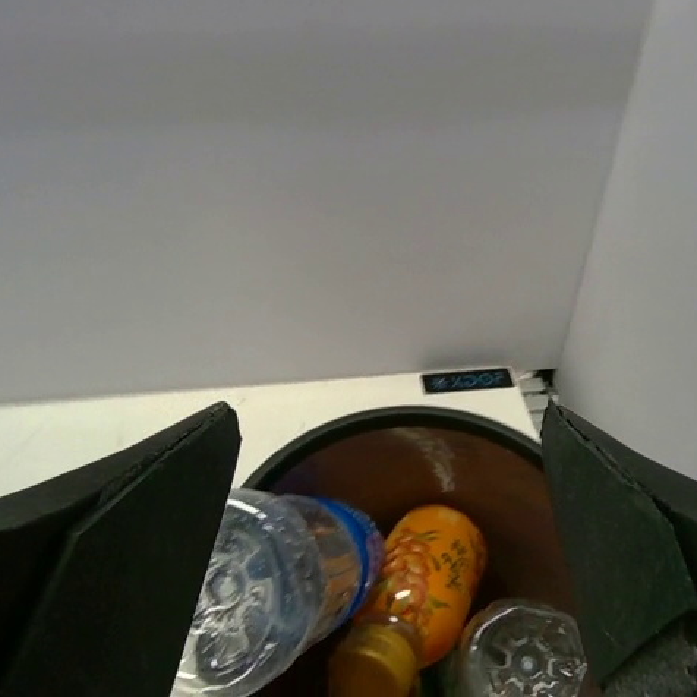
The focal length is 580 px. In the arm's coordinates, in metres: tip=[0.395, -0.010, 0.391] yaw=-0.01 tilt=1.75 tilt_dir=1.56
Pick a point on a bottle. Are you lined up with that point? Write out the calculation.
Bottle: at (293, 565)
Spot straight below the gripper: (395, 683)
Offset right in the image ≈ -0.031 m
Offset up in the image ≈ -0.009 m, after correcting for the viewing angle (in raw pixels, the point is above the landing spot)
Image right, in the arm's axes = (cos(yaw), sin(yaw)) = (cos(-0.01), sin(-0.01)) = (1.000, -0.010)
Image up, in the arm's axes = (-sin(yaw), cos(yaw)) = (0.010, 1.000)
Move = offset right × image right + offset up × image up = -0.031 × (1.000, -0.010) + (-0.009) × (0.010, 1.000) = (-0.031, -0.009) m
Target = tip + move = (0.395, -0.010) + (-0.031, -0.009) = (0.364, -0.019) m
Length of the move = √((-0.031)² + (-0.009)²) = 0.032 m
Lined up (within 0.02 m)? 0.032 ≥ 0.02, so no
